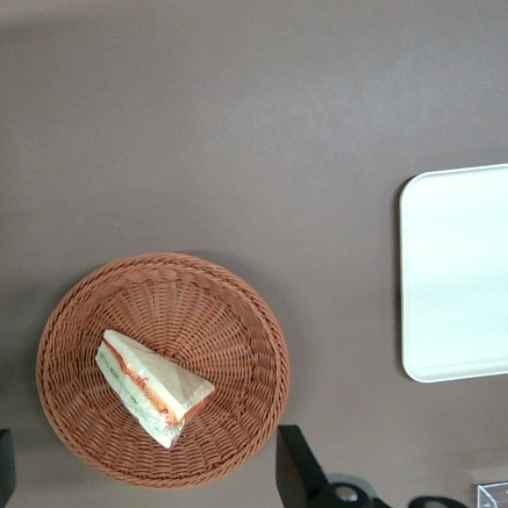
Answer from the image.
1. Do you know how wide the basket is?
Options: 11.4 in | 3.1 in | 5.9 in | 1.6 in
11.4 in
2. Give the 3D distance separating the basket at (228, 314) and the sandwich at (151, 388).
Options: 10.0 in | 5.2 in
5.2 in
